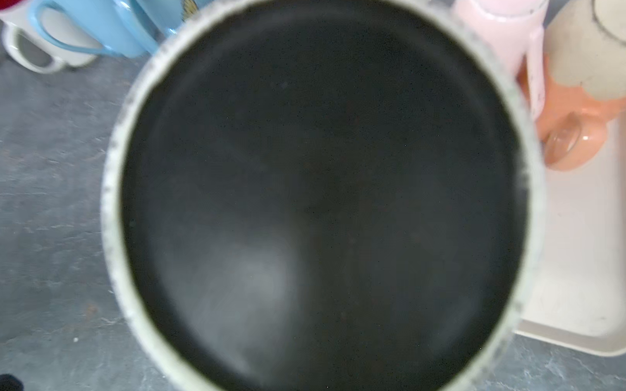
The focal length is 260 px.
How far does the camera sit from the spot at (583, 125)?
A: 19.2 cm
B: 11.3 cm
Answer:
A
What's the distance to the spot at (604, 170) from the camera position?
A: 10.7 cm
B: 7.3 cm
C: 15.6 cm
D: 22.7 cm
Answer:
D
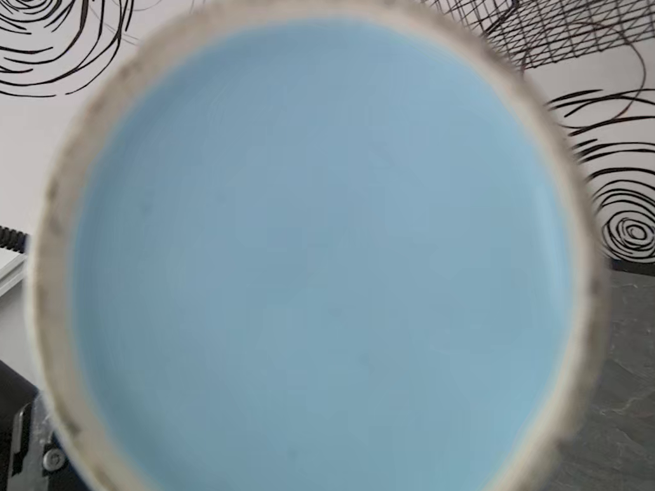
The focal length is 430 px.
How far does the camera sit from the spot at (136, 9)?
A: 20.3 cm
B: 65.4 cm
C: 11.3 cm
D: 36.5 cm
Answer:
B
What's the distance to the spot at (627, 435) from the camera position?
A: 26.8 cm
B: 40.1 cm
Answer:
B
